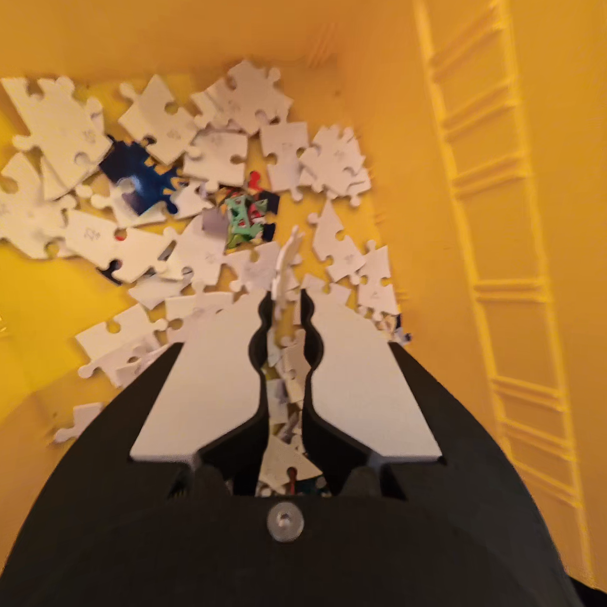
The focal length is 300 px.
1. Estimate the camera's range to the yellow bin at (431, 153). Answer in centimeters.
Its depth is about 13.5 cm.
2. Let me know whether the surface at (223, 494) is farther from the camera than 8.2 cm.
No
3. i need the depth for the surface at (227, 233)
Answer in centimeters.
It's about 13.8 cm away.
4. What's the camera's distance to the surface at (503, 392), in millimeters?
The depth is 143 mm.
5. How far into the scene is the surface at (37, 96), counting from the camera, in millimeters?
Estimated at 111 mm.
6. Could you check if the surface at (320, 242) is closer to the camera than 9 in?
Yes
